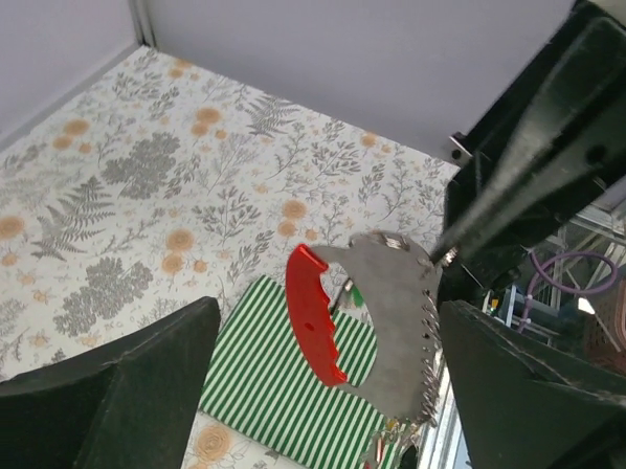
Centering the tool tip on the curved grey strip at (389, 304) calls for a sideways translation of 1.1 inches right.
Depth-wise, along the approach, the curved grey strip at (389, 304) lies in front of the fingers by 0.8 inches.
